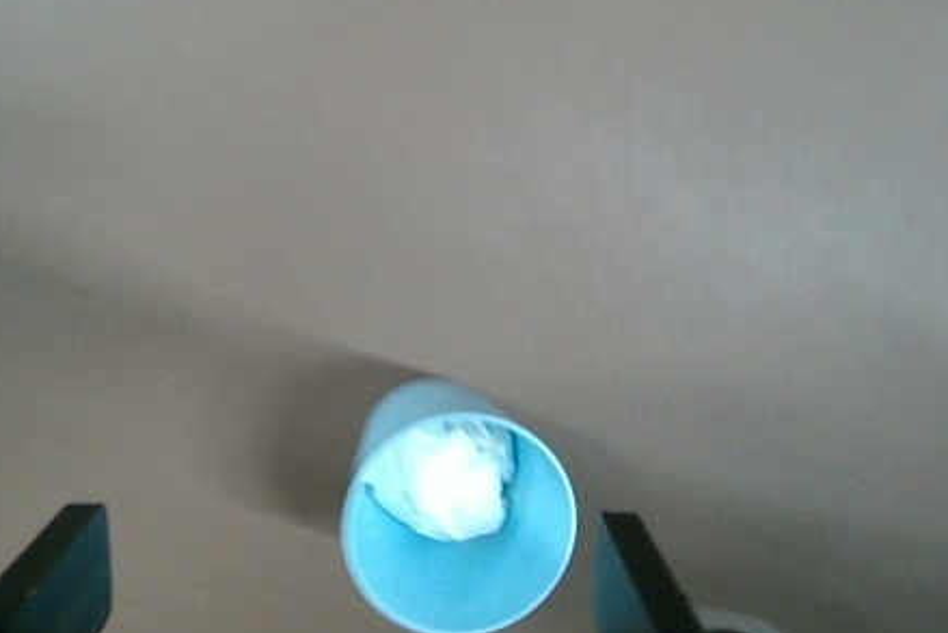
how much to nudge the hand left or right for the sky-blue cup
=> right 4.1cm
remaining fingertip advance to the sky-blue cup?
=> about 12.3cm
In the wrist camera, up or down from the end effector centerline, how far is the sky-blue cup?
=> down 7.1cm
